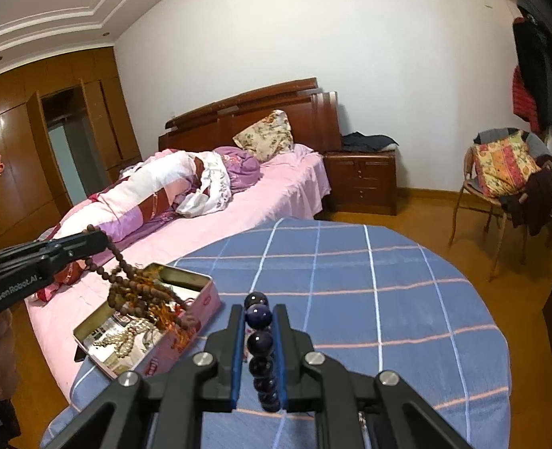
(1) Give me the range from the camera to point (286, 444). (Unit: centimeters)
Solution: Depth: 15.3 cm.
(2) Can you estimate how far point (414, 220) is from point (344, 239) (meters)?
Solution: Just about 1.465 m.
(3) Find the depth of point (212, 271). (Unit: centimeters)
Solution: It's 42.3 cm away.
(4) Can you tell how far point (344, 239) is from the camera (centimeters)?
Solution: The camera is 43.0 cm from point (344, 239).
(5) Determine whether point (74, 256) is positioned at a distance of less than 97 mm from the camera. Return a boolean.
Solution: False
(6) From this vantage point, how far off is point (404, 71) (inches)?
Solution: Depth: 58.0 in.
